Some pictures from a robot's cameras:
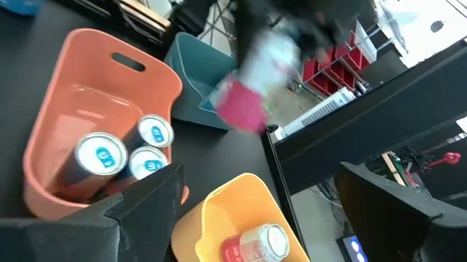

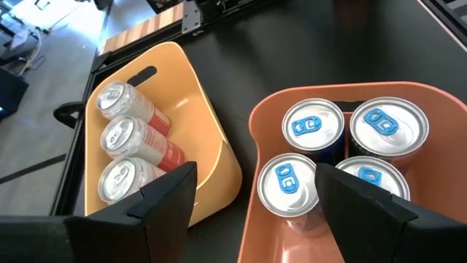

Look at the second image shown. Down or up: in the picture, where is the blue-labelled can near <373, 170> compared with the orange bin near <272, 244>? up
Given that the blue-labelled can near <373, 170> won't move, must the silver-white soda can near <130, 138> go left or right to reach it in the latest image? right
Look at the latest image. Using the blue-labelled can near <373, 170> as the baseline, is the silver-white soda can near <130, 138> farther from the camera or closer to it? farther
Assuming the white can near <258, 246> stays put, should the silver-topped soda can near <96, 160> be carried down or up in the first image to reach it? down
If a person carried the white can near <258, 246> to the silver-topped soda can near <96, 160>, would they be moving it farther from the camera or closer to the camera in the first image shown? closer
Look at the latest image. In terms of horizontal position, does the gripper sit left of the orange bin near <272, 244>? yes
